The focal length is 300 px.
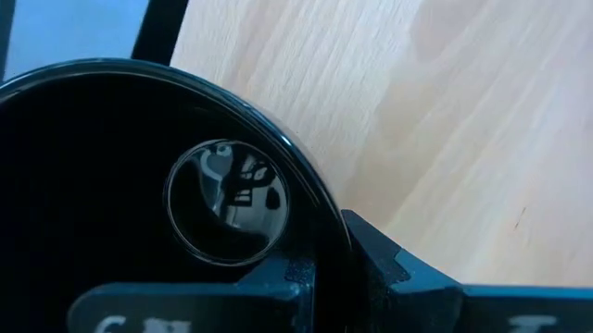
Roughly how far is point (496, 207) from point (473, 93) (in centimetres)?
6.1

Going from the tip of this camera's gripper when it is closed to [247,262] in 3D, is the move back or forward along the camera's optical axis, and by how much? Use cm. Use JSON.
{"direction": "forward", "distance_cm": 4.6}

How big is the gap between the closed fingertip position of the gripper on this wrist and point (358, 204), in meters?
0.059

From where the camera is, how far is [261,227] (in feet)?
0.524

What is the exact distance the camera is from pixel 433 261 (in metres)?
0.164

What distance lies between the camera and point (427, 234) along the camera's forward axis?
0.533 ft

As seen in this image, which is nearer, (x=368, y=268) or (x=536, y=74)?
(x=368, y=268)

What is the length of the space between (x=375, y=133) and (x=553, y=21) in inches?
3.89

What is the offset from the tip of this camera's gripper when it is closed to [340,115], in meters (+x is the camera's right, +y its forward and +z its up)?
(0.012, 0.049, 0.048)

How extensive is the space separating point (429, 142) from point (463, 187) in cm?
3.0

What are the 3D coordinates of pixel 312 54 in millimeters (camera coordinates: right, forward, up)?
(7, 156, 60)

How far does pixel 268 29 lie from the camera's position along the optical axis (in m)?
0.156

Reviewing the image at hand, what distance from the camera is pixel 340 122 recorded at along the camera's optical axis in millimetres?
159

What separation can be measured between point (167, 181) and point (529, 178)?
0.189 meters

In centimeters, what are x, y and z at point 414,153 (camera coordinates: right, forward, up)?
(6.1, 15.8, 0.9)

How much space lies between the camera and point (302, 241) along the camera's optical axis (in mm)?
79

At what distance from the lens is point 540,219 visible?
15.7 centimetres

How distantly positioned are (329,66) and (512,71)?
9.1cm

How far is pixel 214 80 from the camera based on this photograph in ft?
0.532

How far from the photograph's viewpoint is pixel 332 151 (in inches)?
6.36

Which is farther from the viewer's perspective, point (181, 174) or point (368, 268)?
point (181, 174)

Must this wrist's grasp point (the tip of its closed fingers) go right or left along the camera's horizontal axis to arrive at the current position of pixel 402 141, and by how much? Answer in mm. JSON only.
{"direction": "right", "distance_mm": 44}

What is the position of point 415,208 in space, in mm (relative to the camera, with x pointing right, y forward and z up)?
(63, 162, -21)

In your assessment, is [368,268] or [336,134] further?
[336,134]

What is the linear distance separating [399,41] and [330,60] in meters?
0.036
